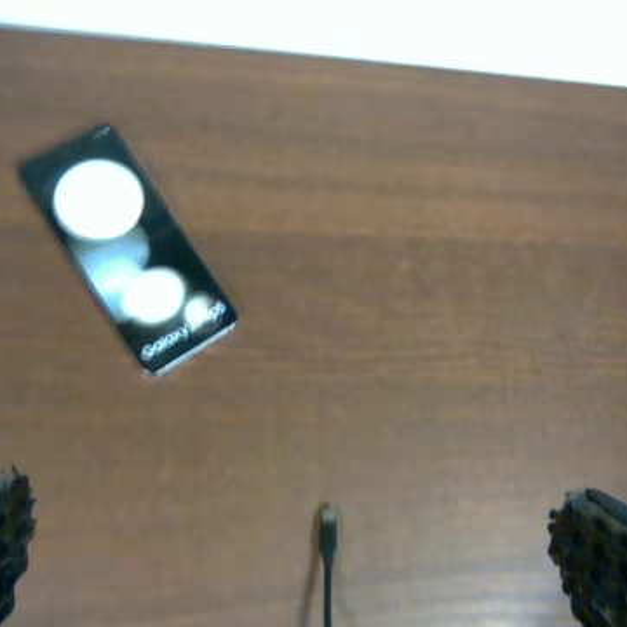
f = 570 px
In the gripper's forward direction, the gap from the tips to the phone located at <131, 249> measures 278 mm.
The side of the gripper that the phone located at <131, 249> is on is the left.
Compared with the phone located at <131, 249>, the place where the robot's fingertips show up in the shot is lower.
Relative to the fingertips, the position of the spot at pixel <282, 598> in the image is lower.
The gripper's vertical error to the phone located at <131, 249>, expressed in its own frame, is 52 mm down.
